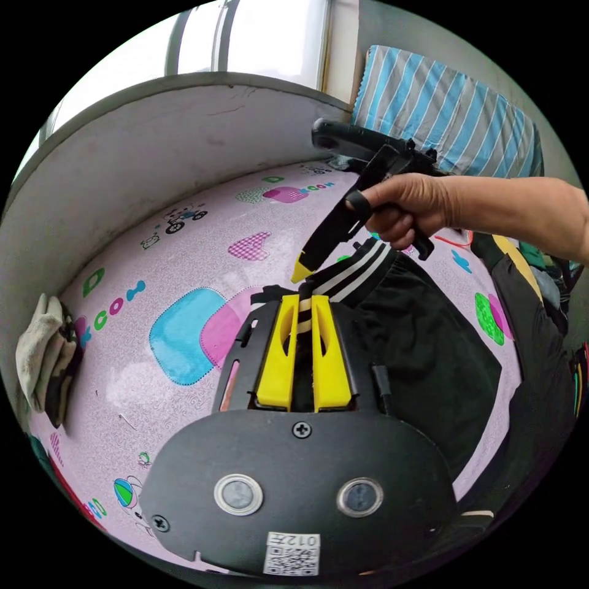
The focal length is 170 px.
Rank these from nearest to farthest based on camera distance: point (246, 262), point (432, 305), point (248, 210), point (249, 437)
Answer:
point (249, 437) → point (432, 305) → point (246, 262) → point (248, 210)

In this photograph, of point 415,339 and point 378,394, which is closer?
point 378,394

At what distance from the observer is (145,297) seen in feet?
0.864

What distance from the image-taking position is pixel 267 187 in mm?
583

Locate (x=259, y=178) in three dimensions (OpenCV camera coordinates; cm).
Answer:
(-16.8, -55.0, 66.0)

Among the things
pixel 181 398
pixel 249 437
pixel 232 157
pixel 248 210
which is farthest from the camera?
pixel 232 157

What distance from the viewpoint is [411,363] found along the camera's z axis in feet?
0.629

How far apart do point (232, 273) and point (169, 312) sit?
137 mm

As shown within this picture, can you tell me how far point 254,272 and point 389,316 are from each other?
24.2 centimetres

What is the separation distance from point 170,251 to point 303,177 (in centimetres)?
66.7

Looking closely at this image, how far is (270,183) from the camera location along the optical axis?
0.615 metres

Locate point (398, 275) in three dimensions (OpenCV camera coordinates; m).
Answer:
(0.176, -0.041, 0.266)

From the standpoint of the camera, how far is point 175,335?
0.229 m

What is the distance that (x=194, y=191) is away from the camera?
55.4 cm

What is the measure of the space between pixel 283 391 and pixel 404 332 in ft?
0.732

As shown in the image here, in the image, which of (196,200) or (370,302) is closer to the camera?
(370,302)

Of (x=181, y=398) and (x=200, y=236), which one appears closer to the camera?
(x=181, y=398)

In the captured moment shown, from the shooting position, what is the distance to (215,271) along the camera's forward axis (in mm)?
310

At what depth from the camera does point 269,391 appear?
0.065 metres

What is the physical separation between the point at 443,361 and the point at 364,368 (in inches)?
9.14

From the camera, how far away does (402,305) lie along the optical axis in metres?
0.238

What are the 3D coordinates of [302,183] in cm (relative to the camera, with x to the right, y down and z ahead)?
(2.5, -48.3, 62.7)

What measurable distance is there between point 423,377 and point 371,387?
0.195 m
